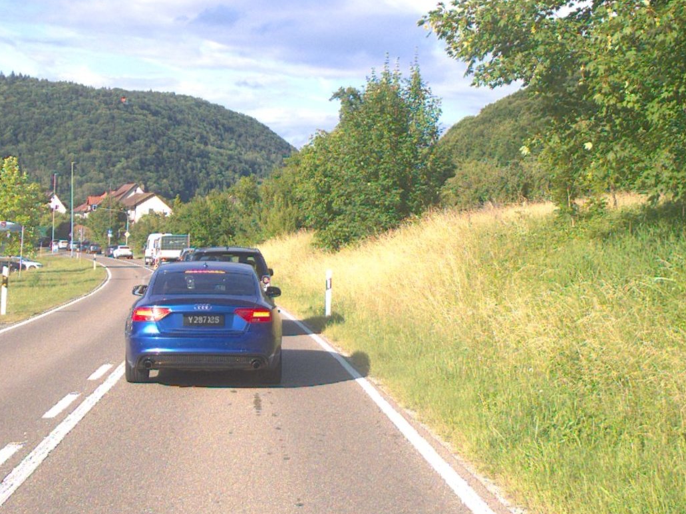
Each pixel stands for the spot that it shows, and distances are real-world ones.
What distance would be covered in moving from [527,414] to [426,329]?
9010 mm

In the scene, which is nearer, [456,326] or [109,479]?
[109,479]

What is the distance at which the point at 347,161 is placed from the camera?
4752 cm

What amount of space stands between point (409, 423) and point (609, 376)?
6.57 feet

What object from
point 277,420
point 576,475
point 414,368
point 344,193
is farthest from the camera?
point 344,193

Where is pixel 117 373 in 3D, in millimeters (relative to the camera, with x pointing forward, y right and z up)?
(13436, -2846, -1396)

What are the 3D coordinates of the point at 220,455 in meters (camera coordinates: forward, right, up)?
(8.13, -0.93, -1.43)

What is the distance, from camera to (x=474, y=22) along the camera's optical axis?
16.4 m

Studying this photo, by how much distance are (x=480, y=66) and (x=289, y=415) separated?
272 inches

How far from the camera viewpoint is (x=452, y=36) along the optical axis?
1633cm

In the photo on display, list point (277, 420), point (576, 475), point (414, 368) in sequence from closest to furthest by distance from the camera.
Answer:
point (576, 475), point (277, 420), point (414, 368)

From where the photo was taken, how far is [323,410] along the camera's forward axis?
10.7 meters

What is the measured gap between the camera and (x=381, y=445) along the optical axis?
28.2 feet

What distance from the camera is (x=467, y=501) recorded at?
679cm

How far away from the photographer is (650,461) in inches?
254

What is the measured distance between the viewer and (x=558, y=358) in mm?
12046

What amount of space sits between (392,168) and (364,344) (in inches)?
1117

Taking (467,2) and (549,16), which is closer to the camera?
(467,2)

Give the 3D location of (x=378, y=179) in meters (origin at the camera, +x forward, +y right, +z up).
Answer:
(47.23, 1.54, 3.23)

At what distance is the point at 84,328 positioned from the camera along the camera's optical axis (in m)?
21.4

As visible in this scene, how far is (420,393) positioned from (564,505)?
15.3 feet

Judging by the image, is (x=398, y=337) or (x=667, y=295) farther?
(x=398, y=337)

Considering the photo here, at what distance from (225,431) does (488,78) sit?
7966 millimetres
